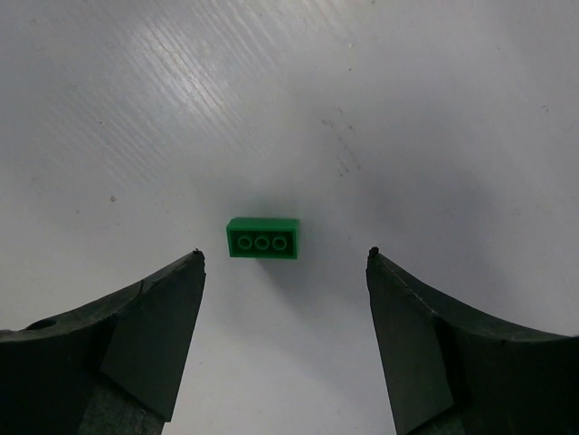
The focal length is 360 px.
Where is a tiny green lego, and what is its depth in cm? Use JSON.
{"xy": [254, 237], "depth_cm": 16.2}
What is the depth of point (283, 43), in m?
0.13
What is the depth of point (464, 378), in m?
0.06
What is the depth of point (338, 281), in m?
0.17
